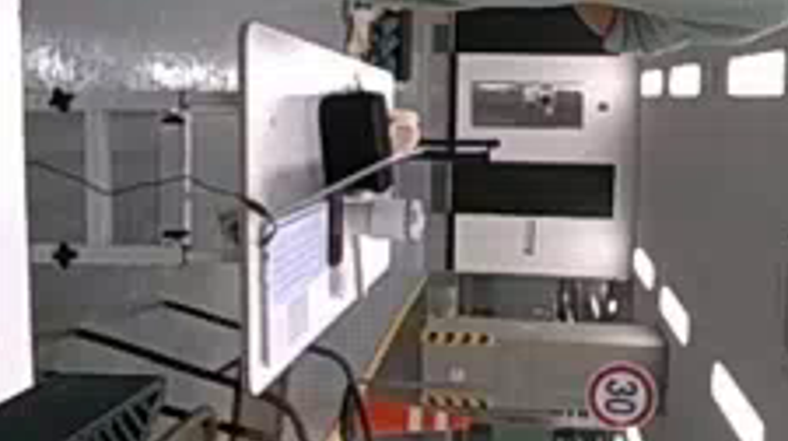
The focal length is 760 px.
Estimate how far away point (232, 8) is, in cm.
292.4
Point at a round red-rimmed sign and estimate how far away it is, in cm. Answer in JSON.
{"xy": [621, 383], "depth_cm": 488.4}
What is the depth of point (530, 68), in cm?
904.9
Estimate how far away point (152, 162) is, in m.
2.282
